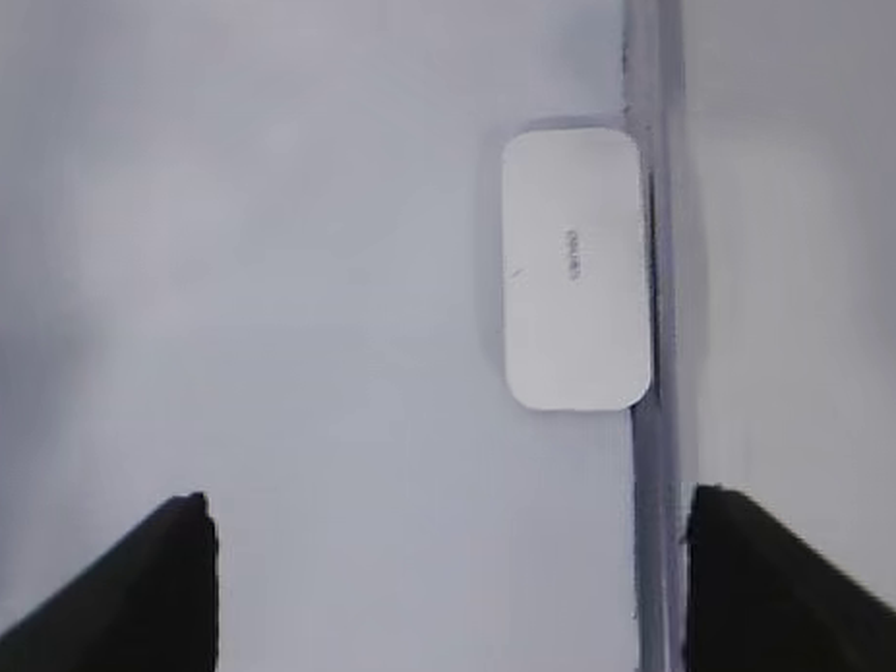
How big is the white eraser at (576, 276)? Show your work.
Physical size: about 12.8 cm
Endpoints: (573, 130), (579, 409)
Size in pixels = sqrt((579 - 573)^2 + (409 - 130)^2) = 279 px
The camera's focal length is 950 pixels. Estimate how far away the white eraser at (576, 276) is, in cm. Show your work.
Depth = focal length * physical size / size in pixels = 950 * 12.8 / 279 = 43.6 cm
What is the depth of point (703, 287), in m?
0.441
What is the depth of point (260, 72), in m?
0.493
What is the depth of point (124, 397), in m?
0.449
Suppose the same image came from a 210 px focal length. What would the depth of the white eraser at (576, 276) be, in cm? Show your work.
Depth = focal length * physical size / size in pixels = 210 * 12.8 / 279 = 9.6 cm
